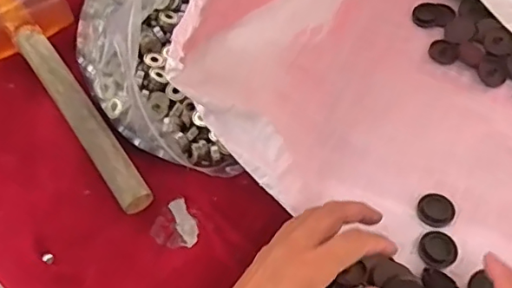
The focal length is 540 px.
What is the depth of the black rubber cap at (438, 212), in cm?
49.4
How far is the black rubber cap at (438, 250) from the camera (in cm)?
47.3
